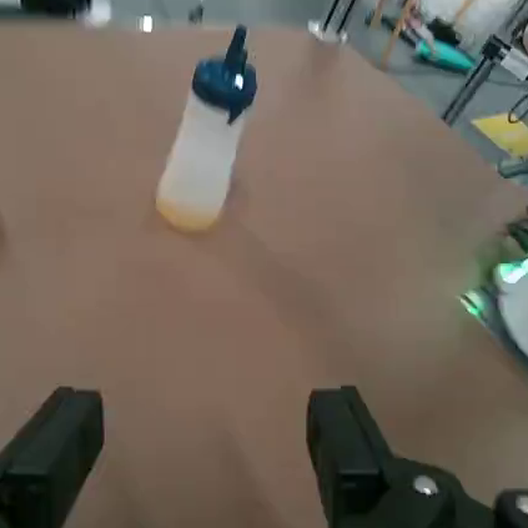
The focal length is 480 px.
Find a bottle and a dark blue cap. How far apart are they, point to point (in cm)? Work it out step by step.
Bottle: pixel (195, 181), depth ≈ 43.8 cm
Dark blue cap: pixel (226, 81), depth ≈ 36.8 cm
Difference in the image plane ≈ 7.4 cm
Depth difference = 43.8 - 36.8 = 7.0 cm
Distance = √(difference in the image plane² + depth difference²) = √(7.4² + 7.0²) = 10.2 cm
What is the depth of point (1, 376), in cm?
34.2
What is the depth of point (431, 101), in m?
2.693
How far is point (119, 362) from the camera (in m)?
0.374
